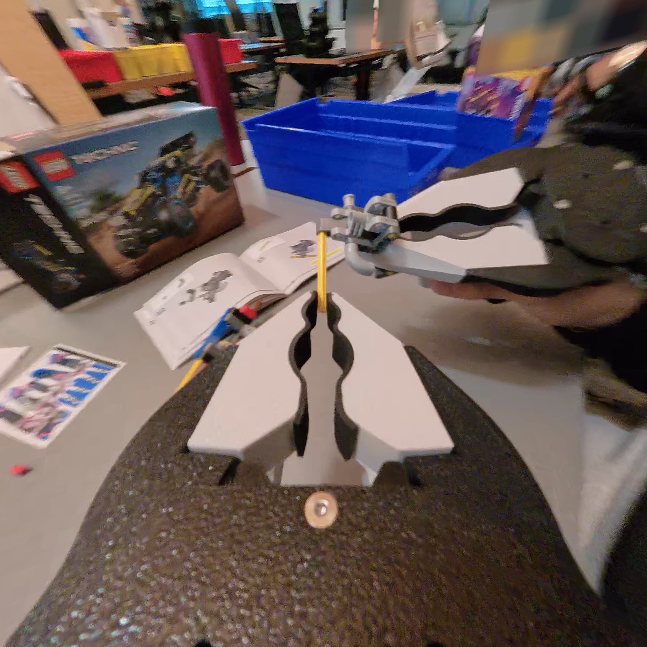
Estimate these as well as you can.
Seen from the camera, the spot at pixel (331, 67) lies at a depth of 272.3 cm.
The estimated depth of the spot at pixel (197, 240) from the camera is 37.1 cm.
From the viewpoint of this photo, the spot at pixel (81, 326) is 28.7 cm away.
Of the spot at pixel (597, 312) and the spot at pixel (436, 153), the one sitting further away is the spot at pixel (436, 153).
The photo places the spot at pixel (402, 89) at a depth of 101.4 cm.
The depth of the spot at pixel (260, 389) is 8.0 cm.
The actual distance between the spot at pixel (260, 389) and the spot at pixel (402, 89) is close to 132.9 cm.
